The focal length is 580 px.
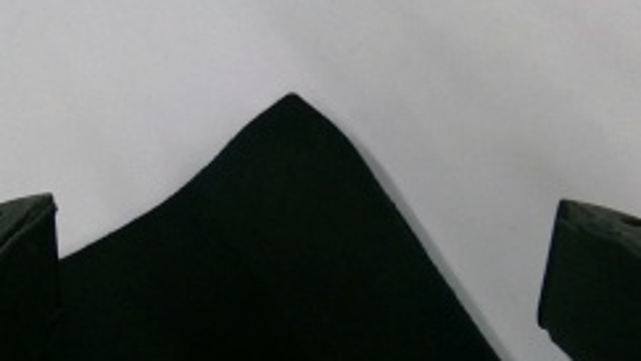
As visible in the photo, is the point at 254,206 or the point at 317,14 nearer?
the point at 254,206

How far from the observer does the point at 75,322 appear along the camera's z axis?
130 millimetres

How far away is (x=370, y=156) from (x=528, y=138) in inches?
1.61

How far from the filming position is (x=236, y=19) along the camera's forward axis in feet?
0.551

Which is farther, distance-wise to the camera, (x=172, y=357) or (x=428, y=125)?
(x=428, y=125)

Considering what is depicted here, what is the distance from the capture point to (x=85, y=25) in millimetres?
166

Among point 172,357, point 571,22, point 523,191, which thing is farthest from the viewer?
point 571,22

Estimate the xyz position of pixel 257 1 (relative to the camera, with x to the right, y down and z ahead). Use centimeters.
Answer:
(-1.9, -5.4, 17.1)

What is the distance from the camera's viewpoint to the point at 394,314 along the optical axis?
0.441 feet

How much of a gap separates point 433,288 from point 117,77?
10.3 centimetres

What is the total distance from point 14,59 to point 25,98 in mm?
15

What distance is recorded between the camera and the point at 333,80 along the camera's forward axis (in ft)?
0.529

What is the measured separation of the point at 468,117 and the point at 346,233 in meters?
0.047

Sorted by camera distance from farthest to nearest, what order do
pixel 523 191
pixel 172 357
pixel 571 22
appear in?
1. pixel 571 22
2. pixel 523 191
3. pixel 172 357

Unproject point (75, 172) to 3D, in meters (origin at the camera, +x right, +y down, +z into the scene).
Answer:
(-0.066, -0.002, 0.147)

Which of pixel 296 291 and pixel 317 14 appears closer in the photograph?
pixel 296 291

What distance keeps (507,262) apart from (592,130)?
44 mm

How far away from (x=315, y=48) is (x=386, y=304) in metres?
0.074

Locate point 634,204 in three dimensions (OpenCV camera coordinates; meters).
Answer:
(0.075, 0.006, 0.151)

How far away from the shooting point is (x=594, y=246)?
0.284 feet

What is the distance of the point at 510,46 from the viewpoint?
0.549 ft

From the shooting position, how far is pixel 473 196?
15.0 centimetres

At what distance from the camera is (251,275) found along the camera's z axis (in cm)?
13.7
